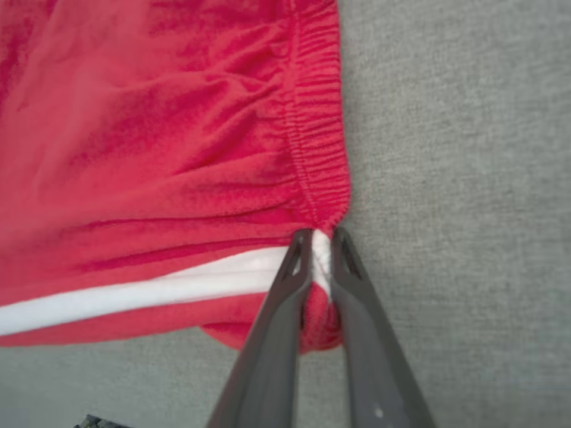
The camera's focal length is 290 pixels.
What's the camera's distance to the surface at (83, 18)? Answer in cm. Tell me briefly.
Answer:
The surface at (83, 18) appears at a camera distance of 15.2 cm.
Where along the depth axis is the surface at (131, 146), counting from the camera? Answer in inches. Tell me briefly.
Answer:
The estimated depth of the surface at (131, 146) from the camera is 5.5 in.
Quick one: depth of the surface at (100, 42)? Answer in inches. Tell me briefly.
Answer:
Seen from the camera, the surface at (100, 42) lies at a depth of 5.8 in.
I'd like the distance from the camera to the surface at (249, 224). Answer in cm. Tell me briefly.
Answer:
The z-distance from the camera to the surface at (249, 224) is 11.6 cm.
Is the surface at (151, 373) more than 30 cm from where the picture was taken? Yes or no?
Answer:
no
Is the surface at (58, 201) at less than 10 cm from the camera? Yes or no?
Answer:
no
